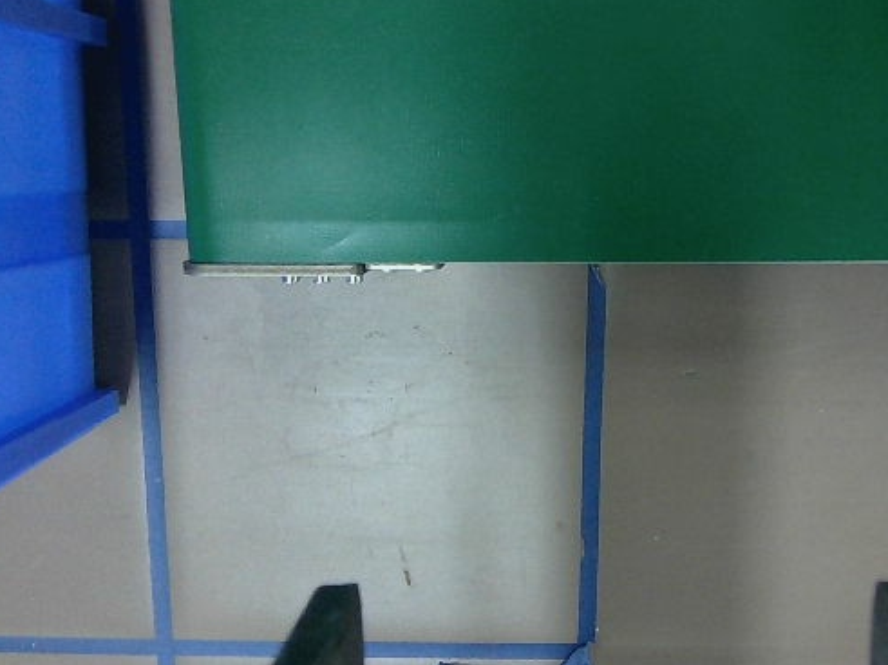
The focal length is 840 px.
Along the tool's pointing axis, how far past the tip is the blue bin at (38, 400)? 0.225 meters.
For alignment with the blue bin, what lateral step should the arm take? Left: 0.253 meters.
